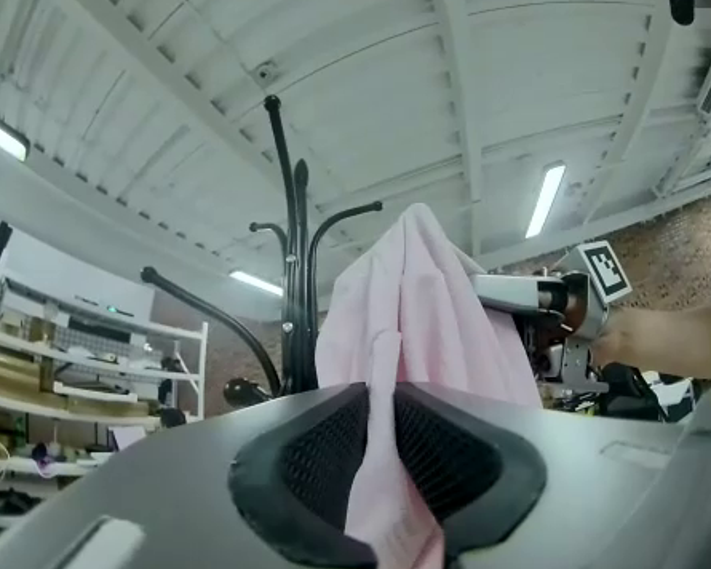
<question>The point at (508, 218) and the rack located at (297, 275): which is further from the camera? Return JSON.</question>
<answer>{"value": "point at (508, 218)"}</answer>
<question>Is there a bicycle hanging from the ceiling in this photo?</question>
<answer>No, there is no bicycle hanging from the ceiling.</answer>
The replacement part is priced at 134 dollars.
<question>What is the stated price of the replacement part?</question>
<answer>The replacement part is priced at 134 dollars.</answer>
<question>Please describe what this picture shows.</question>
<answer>A gripper with black textured fingers holds a piece of pink fabric near a black coat stand, with another gripper device, white shelving and a white ceiling with lights in the background.</answer>
